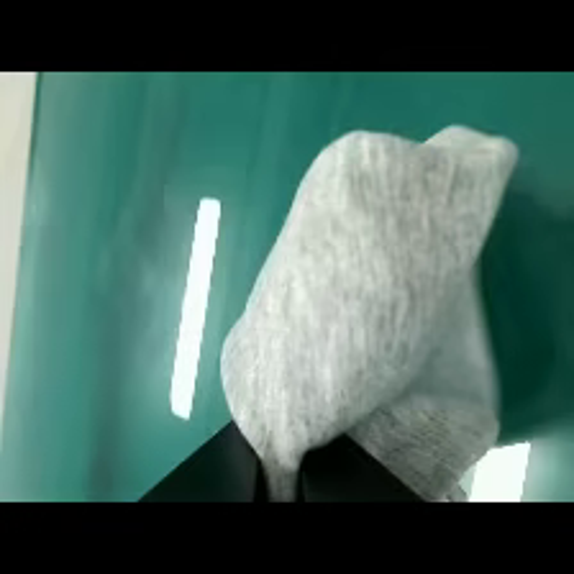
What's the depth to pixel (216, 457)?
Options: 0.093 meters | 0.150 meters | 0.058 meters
0.150 meters
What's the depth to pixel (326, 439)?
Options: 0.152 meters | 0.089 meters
0.152 meters
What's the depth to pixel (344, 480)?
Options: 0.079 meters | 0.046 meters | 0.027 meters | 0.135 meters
0.135 meters
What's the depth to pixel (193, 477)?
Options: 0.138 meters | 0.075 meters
0.138 meters
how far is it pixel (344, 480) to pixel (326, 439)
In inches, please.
0.7 inches.
